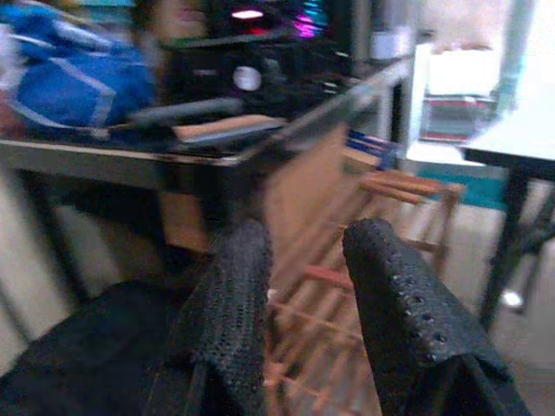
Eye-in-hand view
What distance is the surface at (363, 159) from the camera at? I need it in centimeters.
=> Approximately 104.4 centimeters
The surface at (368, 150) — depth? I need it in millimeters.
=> Approximately 1083 millimeters
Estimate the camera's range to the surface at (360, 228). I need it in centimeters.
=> Approximately 9.0 centimeters
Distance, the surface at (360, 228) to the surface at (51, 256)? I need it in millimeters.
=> Approximately 1064 millimeters
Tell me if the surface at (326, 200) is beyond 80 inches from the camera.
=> No
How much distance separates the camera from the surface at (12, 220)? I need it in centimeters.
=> Approximately 86.9 centimeters
